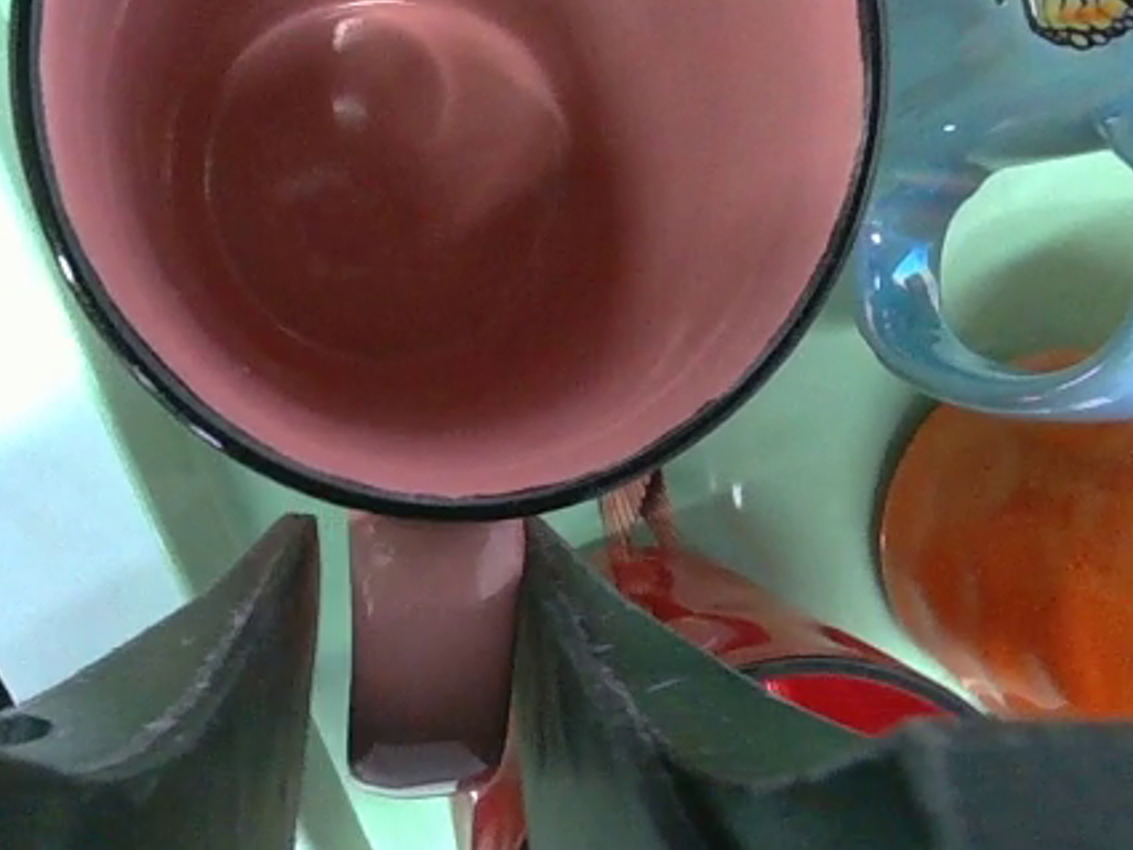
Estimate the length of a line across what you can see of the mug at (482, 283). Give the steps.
Physical span ≈ 7.5 cm
Edges: (70, 283), (827, 283)
Apparent span = 827 - 70 = 757 px
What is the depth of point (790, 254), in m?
0.111
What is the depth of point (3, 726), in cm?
7.5
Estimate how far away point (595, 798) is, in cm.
8.2
